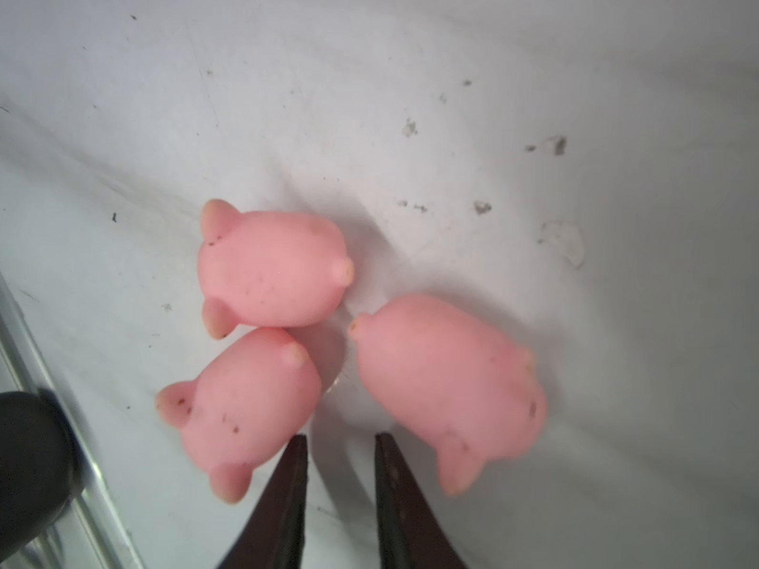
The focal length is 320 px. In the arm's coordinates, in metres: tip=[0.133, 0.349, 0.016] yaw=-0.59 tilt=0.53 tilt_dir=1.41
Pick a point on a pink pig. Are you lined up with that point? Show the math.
Pink pig: at (237, 411)
Where the gripper would land: (345, 444)
Offset right in the picture ~ -0.023 m
Offset up in the picture ~ 0.017 m
Picture right, in the arm's axes = (cos(yaw), sin(yaw)) = (cos(-0.59), sin(-0.59)) = (0.831, -0.556)
Picture up, in the arm's axes = (-sin(yaw), cos(yaw)) = (0.556, 0.831)
Move = offset right * picture right + offset up * picture up = -0.023 * (0.831, -0.556) + 0.017 * (0.556, 0.831) = (-0.010, 0.027) m
Goal = tip + move = (0.133, 0.349) + (-0.010, 0.027) = (0.123, 0.376) m
Distance to move = sqrt((-0.010)**2 + 0.027**2) = 0.029 m
Lined up (within 0.02 m)? 0.029 >= 0.02, so no
